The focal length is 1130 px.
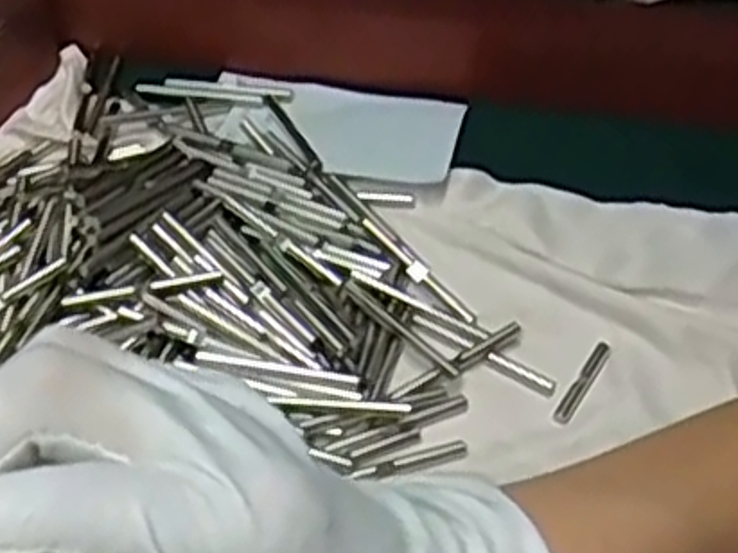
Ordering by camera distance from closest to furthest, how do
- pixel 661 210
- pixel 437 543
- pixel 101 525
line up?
pixel 101 525 < pixel 437 543 < pixel 661 210

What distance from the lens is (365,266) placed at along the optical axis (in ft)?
1.308

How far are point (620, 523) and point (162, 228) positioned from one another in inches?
7.77

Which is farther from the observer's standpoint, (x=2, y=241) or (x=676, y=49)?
(x=676, y=49)

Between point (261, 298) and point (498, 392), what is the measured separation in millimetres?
85

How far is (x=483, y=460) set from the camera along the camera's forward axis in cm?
35.8

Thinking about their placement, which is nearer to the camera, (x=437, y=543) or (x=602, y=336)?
(x=437, y=543)

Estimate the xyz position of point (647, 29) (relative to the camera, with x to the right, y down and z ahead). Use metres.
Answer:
(0.112, -0.099, 0.458)

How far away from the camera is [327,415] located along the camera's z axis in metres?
0.361

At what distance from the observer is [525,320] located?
0.394 m

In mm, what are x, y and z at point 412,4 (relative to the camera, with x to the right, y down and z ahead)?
(17, -110, 461)

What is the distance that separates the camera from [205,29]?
0.485 meters

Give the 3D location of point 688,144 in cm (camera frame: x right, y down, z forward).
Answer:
(13.5, -5.6, 48.1)

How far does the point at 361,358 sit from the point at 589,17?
0.184 meters

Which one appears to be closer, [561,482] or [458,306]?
[561,482]

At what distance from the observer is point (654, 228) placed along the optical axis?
424 millimetres

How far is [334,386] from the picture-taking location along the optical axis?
1.195 ft

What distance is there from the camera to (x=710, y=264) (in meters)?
0.409

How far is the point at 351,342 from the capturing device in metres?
0.379

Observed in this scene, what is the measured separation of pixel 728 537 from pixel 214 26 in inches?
12.14

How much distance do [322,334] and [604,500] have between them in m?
0.133

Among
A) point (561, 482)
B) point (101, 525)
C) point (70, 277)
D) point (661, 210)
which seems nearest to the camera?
point (101, 525)

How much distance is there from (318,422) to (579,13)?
215mm
